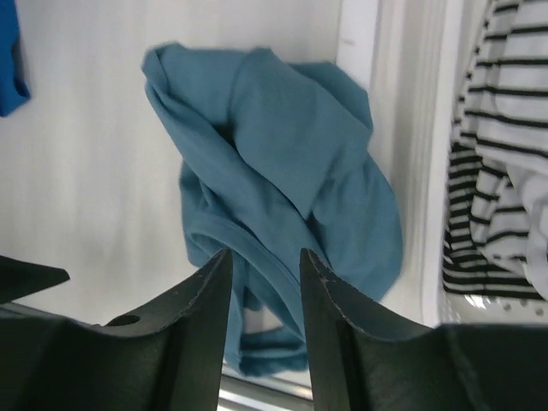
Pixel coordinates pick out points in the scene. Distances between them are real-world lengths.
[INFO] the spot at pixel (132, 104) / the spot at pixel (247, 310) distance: 25.5 cm
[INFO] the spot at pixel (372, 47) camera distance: 26.8 cm
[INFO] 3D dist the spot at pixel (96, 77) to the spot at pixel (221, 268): 36.5 cm
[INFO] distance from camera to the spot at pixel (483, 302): 26.5 cm
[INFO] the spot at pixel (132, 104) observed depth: 36.7 cm
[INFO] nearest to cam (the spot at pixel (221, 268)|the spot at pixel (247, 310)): the spot at pixel (221, 268)
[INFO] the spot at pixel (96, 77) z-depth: 38.1 cm
